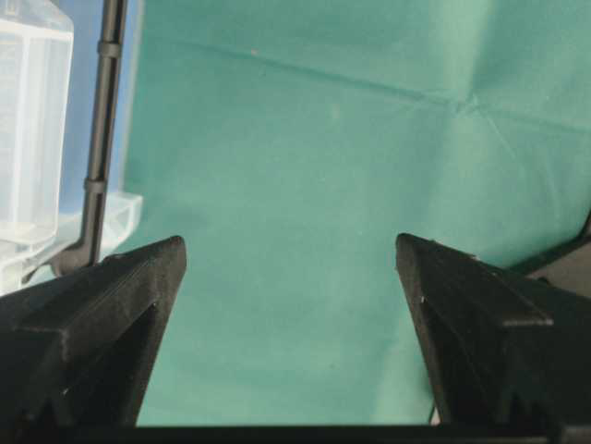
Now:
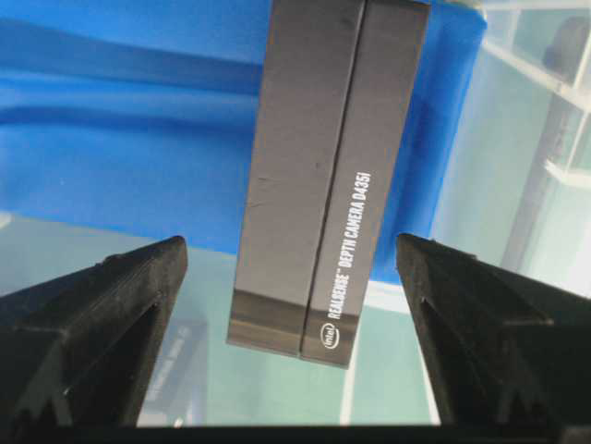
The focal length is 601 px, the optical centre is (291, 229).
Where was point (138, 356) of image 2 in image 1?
on the gripper
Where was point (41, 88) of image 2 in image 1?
out of view
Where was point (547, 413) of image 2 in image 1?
on the gripper
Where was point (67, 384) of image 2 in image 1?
on the gripper
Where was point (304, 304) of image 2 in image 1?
out of view
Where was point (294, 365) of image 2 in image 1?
hidden
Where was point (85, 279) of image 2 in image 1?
on the gripper
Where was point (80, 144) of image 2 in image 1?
out of view
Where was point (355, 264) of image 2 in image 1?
out of view
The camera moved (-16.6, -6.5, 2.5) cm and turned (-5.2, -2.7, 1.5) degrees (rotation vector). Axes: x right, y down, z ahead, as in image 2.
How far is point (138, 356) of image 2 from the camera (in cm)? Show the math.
Same point in image 1: it moves with the camera, so can't triangulate
Estimated depth ≈ 12.7 cm
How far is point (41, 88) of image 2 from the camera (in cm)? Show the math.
Same point in image 1: out of view, so can't triangulate
Estimated depth ≈ 31.5 cm
